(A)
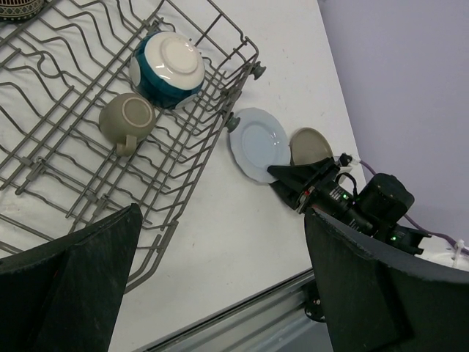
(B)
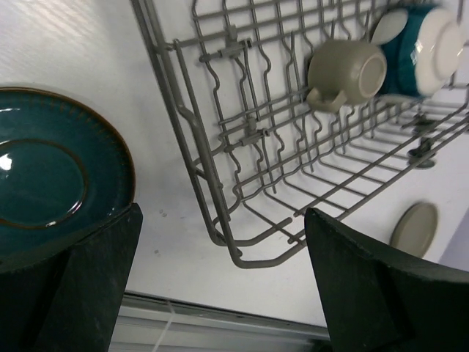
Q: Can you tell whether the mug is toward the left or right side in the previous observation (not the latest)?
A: left
